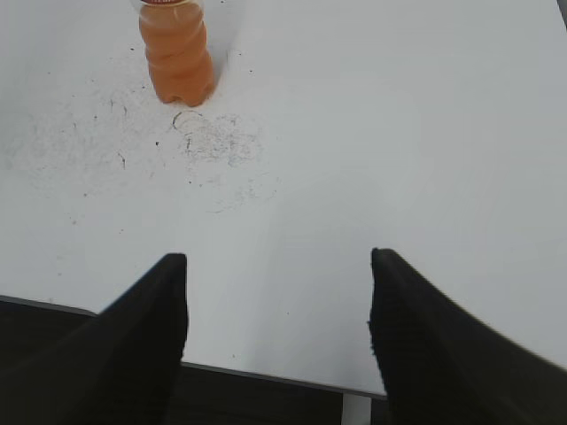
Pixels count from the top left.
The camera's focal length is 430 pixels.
the spot at (327,114) ↔ the spot at (539,221) distance (centimetres) = 21.3
est. distance the spot at (520,332) to the spot at (227,180) (centimetres) = 26.2
front-most of the spot at (520,332), the spot at (227,180) = spot at (520,332)
sensor-to-spot at (548,308) distance (centimetres) = 33.7
